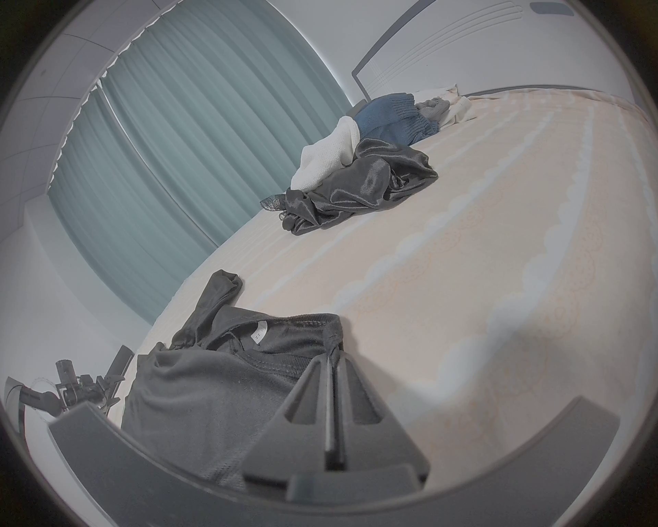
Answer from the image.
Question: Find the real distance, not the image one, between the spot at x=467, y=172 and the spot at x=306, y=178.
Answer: 224 mm.

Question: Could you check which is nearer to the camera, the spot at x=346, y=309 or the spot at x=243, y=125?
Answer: The spot at x=346, y=309.

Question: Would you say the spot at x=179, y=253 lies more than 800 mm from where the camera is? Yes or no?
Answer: Yes.

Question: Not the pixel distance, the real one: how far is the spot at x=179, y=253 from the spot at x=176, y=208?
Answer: 439 mm.

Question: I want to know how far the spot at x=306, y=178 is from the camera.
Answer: 270 mm.

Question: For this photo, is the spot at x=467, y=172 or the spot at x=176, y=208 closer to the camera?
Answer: The spot at x=467, y=172.

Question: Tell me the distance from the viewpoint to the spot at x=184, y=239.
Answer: 1382 mm.

